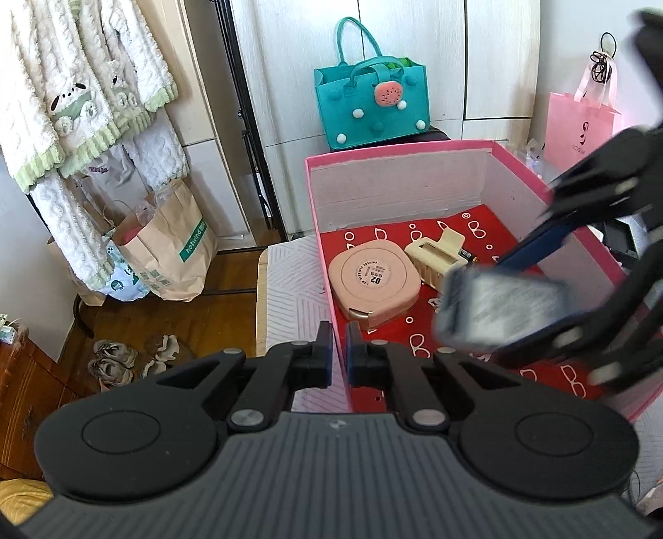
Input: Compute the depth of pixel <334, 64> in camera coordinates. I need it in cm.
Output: It's roughly 79.7 cm from the lens.
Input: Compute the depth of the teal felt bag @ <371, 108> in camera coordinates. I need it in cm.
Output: It's roughly 73.5 cm from the lens.
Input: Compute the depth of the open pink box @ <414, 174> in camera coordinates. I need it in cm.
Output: It's roughly 31.0 cm from the lens.
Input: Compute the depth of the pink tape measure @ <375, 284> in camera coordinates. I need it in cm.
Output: It's roughly 26.3 cm from the lens.
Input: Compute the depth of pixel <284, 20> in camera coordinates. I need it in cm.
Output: It's roughly 67.8 cm from the lens.
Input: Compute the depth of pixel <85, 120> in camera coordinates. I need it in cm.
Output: It's roughly 48.9 cm from the lens.
